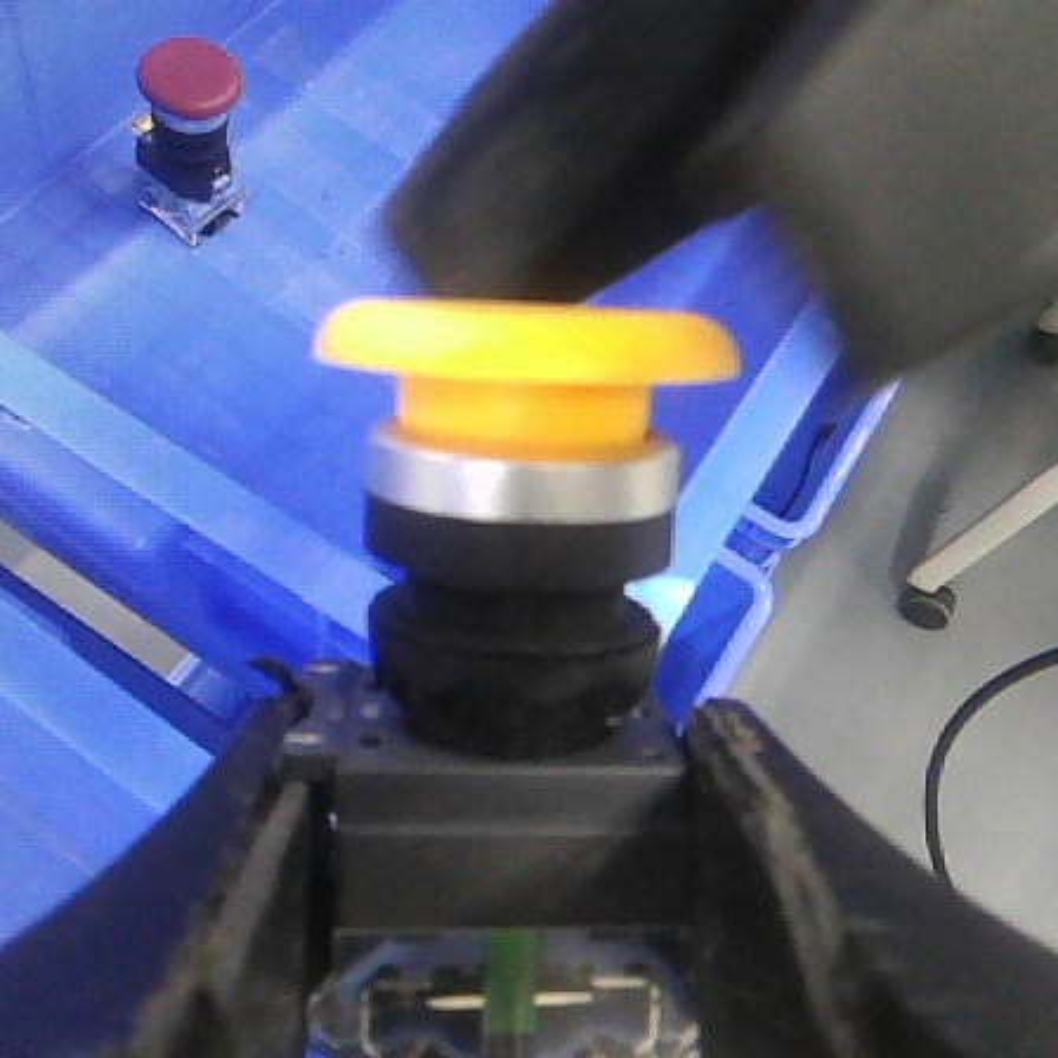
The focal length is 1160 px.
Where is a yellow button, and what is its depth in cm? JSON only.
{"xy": [504, 379], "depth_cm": 9.8}
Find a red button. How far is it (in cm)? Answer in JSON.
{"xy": [190, 76], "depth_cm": 43.2}
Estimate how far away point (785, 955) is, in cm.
8.4
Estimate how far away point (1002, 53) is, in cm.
7.1
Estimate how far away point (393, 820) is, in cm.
10.3
